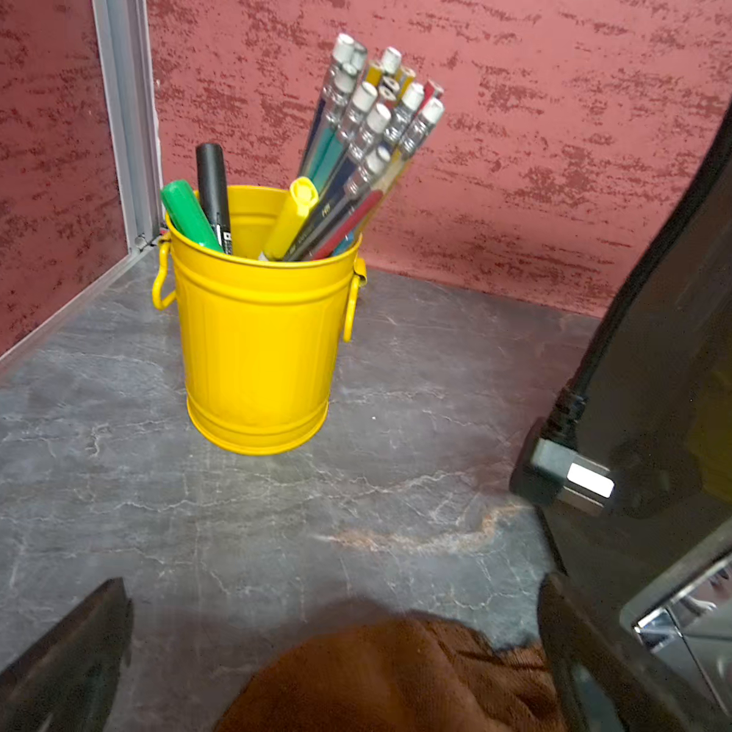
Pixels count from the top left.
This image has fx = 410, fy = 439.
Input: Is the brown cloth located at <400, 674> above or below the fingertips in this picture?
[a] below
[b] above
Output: [a]
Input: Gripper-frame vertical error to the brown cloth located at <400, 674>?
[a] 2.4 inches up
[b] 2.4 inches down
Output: [b]
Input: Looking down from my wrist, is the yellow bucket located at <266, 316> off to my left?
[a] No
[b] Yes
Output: [b]
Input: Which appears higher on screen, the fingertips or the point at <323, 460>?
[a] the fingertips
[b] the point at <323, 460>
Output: [b]
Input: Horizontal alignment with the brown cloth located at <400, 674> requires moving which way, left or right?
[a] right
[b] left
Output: [a]
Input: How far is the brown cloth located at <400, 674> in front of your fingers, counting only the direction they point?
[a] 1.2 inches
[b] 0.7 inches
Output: [b]
